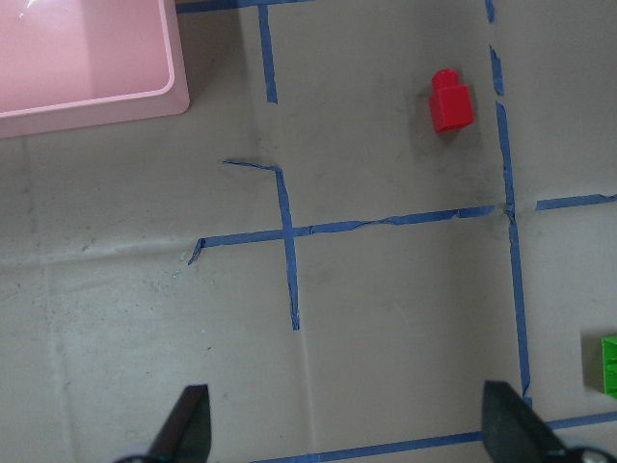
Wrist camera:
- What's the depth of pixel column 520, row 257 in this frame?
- 48.1 cm
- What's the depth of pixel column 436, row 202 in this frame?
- 47.4 cm
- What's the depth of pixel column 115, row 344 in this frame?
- 46.3 cm
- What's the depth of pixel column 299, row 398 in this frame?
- 47.4 cm
